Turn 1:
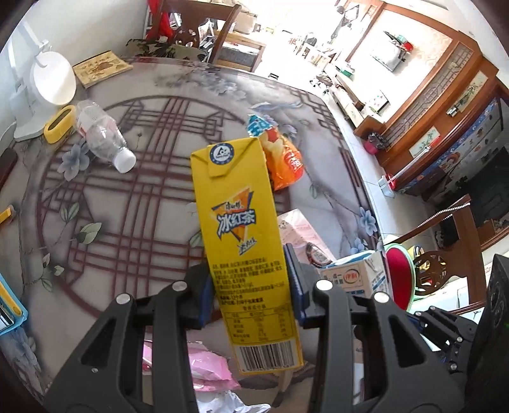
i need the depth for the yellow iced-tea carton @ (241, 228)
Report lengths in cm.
9
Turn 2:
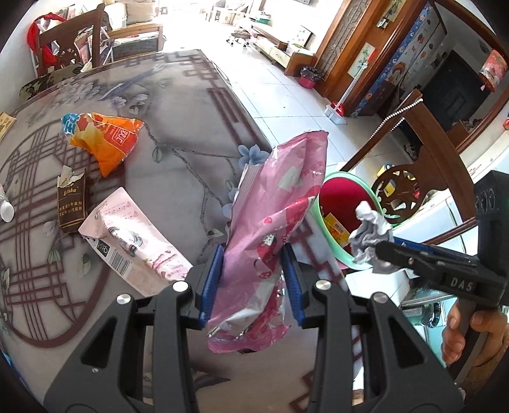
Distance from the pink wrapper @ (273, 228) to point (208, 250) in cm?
14
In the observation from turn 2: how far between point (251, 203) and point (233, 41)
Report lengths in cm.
344
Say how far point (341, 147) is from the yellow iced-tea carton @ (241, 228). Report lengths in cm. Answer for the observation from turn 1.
48
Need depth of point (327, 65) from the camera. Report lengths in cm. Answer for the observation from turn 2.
190
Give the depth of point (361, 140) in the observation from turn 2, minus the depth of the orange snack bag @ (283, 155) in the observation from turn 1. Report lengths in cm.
161
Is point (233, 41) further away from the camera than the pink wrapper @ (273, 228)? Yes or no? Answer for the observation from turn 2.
yes
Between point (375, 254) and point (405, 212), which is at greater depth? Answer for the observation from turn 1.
point (405, 212)
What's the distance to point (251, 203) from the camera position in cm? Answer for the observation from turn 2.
12
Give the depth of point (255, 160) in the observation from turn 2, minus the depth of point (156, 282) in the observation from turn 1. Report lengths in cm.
11
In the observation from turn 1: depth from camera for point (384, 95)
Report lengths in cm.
212
